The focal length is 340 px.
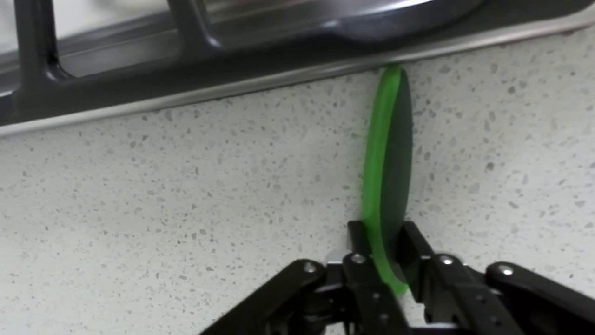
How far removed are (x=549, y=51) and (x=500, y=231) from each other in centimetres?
8.2

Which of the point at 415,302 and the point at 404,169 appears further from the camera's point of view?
the point at 404,169

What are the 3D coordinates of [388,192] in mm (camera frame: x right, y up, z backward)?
(39, -10, -146)

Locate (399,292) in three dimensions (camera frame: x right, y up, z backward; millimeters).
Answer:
(28, -34, -93)

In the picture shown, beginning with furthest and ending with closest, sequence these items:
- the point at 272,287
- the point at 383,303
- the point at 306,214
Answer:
the point at 306,214, the point at 272,287, the point at 383,303

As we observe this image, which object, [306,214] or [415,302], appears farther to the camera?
[306,214]

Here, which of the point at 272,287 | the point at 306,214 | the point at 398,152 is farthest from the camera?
the point at 306,214

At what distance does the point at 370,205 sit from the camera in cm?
14.6

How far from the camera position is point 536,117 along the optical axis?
0.472 feet

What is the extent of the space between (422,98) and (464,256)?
0.075 metres

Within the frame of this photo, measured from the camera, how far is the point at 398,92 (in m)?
0.134

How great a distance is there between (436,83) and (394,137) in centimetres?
3.0

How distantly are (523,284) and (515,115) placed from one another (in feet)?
0.230

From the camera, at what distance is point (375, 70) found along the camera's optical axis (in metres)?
0.145

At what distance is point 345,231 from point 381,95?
7.5cm

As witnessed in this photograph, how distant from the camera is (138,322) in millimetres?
229

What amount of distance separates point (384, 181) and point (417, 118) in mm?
33

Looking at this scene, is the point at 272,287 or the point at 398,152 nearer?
the point at 272,287

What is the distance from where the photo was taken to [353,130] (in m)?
0.157

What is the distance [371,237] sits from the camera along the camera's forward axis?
0.150 m

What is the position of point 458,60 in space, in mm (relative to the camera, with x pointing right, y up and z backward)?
(65, 44, -140)

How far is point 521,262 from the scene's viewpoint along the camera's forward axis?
0.373 ft

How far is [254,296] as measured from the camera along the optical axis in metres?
0.109
